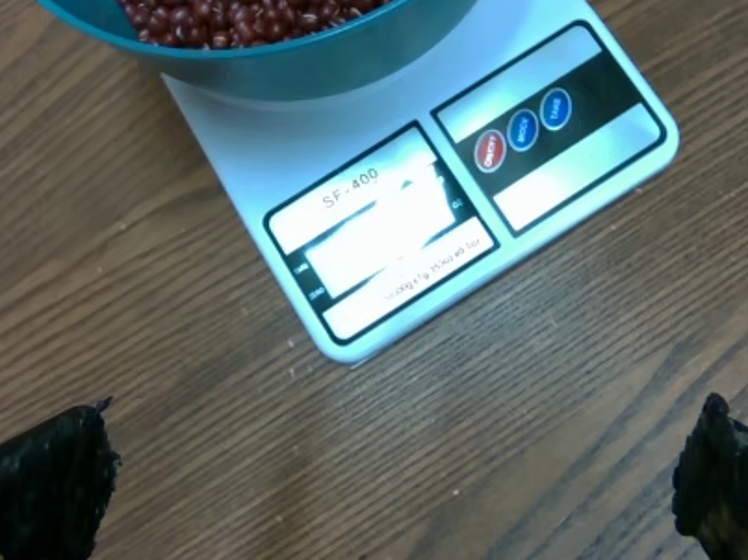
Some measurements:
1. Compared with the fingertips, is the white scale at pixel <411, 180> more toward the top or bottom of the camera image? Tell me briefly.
The white scale at pixel <411, 180> is closer to the top edge than the fingertips.
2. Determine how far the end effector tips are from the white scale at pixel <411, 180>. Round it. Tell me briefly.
Around 0.13 meters to the white scale at pixel <411, 180>.
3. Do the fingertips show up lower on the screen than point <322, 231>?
Yes.
